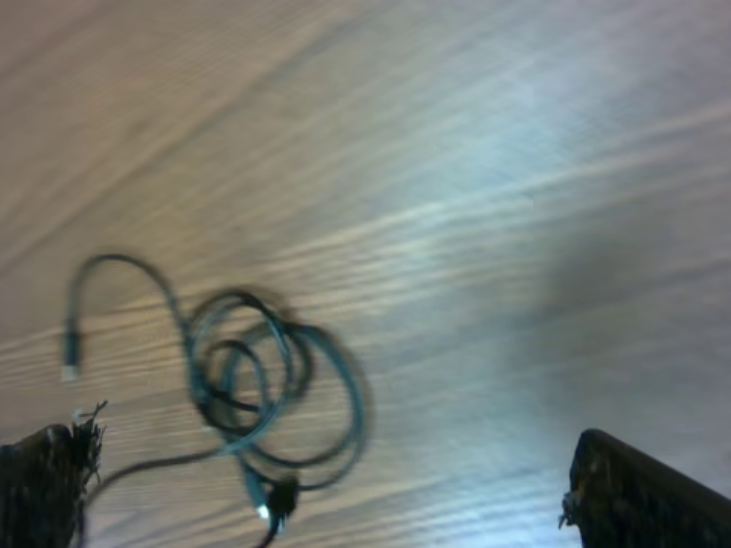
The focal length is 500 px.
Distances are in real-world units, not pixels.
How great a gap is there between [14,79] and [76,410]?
0.273 meters

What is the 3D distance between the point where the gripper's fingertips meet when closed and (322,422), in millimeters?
244

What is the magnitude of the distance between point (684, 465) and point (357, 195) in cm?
22.9

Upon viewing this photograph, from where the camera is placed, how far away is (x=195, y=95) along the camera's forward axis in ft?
1.065

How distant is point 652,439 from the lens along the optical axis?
270 mm

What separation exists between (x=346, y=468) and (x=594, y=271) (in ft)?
0.643

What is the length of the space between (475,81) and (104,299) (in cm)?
30.9

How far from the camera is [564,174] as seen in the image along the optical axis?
0.266m

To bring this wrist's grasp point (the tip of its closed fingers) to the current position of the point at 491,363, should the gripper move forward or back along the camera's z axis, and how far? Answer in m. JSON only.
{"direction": "forward", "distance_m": 0.195}

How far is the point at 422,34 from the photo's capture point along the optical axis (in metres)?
0.277

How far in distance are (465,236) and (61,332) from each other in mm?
333

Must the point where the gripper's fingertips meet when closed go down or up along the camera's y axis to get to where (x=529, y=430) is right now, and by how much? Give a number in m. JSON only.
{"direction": "down", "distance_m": 0.055}

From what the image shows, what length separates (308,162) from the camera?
30.7 cm

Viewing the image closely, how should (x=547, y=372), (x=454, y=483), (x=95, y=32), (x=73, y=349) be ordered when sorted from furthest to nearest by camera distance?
(x=73, y=349) > (x=95, y=32) > (x=454, y=483) > (x=547, y=372)

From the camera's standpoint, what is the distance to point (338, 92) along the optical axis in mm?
295

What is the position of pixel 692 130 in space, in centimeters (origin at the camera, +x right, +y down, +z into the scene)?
(15.7, -6.9, 24.7)

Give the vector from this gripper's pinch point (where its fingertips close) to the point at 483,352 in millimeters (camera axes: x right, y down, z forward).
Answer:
(74, 11, 196)

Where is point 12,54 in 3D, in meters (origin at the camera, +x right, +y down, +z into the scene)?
(-0.279, -0.174, 0.369)

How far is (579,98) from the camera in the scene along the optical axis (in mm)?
259

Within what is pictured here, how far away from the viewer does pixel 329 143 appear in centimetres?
30.1

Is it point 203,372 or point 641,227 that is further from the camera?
point 203,372

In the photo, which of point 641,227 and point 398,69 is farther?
point 398,69

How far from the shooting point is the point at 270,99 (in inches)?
12.16

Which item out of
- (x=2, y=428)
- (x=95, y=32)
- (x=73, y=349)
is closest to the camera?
(x=95, y=32)

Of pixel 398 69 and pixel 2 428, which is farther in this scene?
pixel 2 428

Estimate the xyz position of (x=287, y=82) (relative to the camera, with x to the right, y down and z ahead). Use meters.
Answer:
(-0.049, -0.119, 0.304)

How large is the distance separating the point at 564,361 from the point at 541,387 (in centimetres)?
2.0
